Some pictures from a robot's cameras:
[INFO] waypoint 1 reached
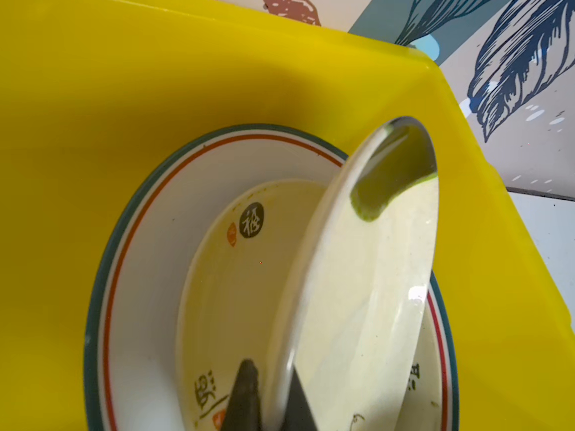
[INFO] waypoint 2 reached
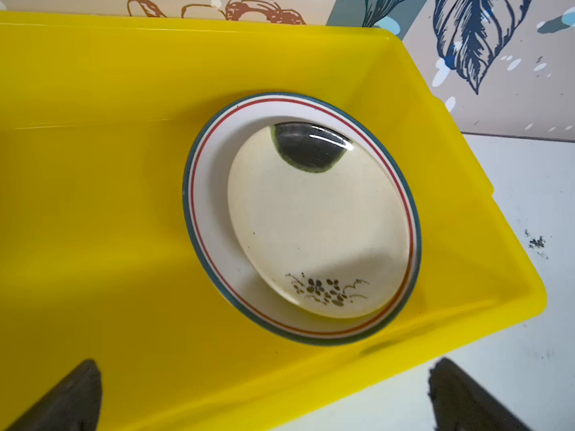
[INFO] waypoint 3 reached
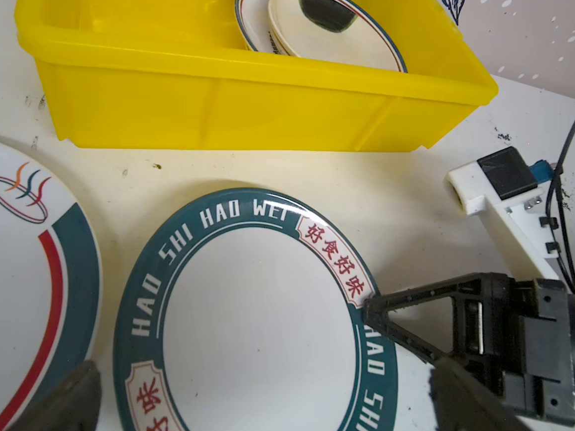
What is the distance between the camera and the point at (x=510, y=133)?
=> About 49.0 centimeters
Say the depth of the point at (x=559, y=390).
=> About 18.3 centimeters
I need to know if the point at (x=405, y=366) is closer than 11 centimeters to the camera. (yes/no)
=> No
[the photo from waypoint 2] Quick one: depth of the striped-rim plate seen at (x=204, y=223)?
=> About 23.1 centimeters
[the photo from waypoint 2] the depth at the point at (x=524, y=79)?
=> About 41.2 centimeters
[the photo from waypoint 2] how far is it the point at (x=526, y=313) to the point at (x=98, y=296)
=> About 28.1 centimeters
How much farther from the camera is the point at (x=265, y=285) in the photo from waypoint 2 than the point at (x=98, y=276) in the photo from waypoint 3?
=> 5.5 centimeters
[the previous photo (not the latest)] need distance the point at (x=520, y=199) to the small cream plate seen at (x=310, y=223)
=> About 30.3 centimeters
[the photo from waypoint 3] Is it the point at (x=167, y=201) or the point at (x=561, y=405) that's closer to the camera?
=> The point at (x=561, y=405)
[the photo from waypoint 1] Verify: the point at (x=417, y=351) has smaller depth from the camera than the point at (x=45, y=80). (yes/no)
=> No
